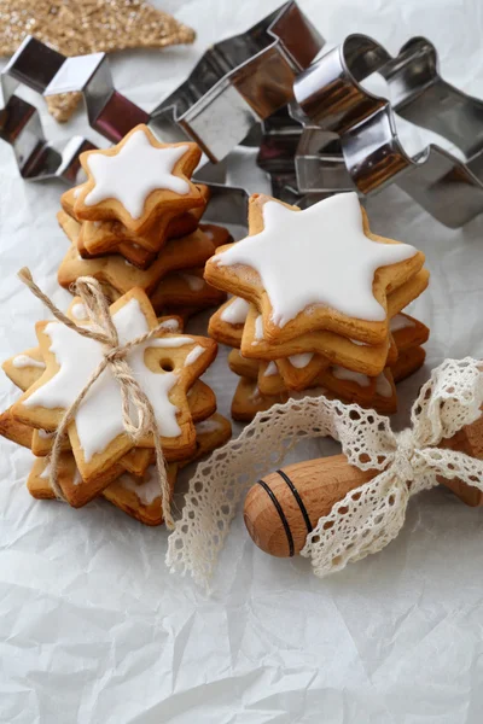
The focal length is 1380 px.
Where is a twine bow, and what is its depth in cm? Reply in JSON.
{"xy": [120, 371], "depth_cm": 46.8}
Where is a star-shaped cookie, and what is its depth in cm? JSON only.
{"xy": [314, 268], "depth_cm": 47.0}
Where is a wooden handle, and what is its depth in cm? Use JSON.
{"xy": [297, 501], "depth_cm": 46.1}
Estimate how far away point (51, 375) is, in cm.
47.7
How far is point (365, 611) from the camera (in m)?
0.482
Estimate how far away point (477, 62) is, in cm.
61.4
